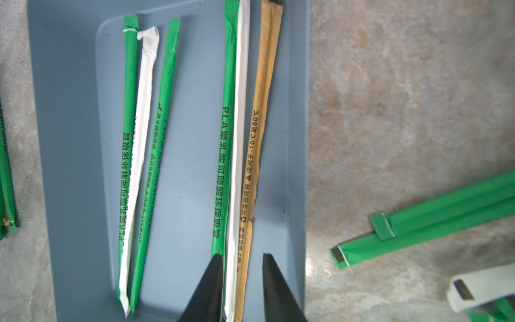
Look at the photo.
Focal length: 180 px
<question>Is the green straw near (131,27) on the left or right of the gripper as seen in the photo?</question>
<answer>My answer: left.</answer>
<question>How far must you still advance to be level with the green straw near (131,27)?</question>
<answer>105 millimetres forward.</answer>
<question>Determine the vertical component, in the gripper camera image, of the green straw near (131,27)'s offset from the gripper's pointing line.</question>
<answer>The green straw near (131,27) is 112 millimetres up.</answer>
